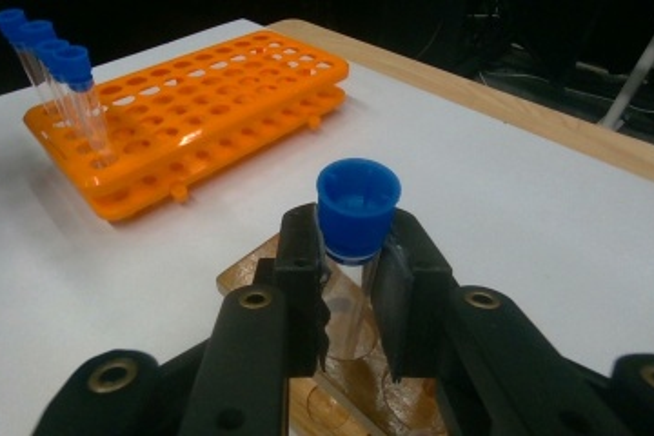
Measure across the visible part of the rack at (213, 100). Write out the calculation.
True size: about 23.8 cm
Opposite edges: (60, 169), (348, 73)
Apparent size = sqrt((348 - 60)^2 + (169 - 73)^2) = 304 px
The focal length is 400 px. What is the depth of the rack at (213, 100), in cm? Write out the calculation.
Distance from the camera = focal length * true size / apparent size = 400 * 23.8 / 304 = 31.3 cm
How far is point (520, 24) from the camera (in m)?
1.781
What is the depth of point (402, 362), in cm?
7.9
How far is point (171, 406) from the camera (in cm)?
6.1
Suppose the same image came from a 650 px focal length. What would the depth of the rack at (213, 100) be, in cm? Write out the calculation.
Distance from the camera = focal length * true size / apparent size = 650 * 23.8 / 304 = 50.9 cm
